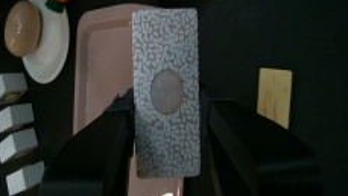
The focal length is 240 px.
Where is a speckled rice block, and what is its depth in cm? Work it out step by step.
Pixel: (167, 88)
Endpoints: (136, 94), (198, 92)
Span in pixels = √((198 − 136)² + (94 − 92)²) = 62 px
Real span ≈ 3.2 cm
Depth = focal length × real span / span in pixels = 240 × 3.2 / 62 = 12.4 cm
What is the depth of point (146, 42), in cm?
12.2
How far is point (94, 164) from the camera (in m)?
0.076
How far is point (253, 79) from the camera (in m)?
0.231
